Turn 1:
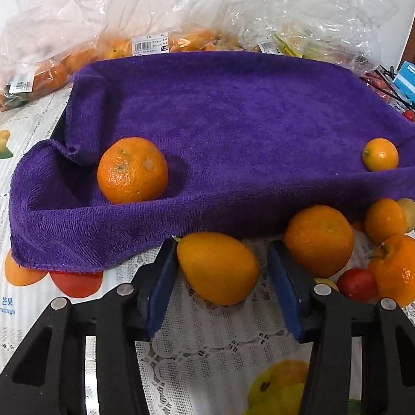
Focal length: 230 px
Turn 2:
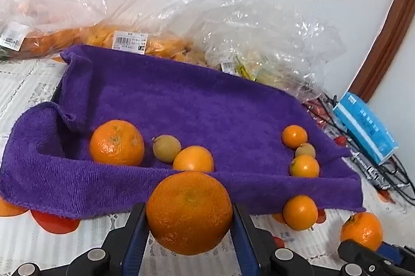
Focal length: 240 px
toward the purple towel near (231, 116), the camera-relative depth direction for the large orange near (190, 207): farther
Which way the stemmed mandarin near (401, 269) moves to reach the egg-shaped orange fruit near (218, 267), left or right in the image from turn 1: left.
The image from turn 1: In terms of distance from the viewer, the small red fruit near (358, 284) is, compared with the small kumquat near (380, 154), closer.
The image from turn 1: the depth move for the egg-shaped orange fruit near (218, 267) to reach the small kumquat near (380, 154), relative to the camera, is farther
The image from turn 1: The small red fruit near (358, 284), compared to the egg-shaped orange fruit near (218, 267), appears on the right side in the image.
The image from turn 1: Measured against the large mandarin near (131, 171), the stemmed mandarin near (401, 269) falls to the right in the image.
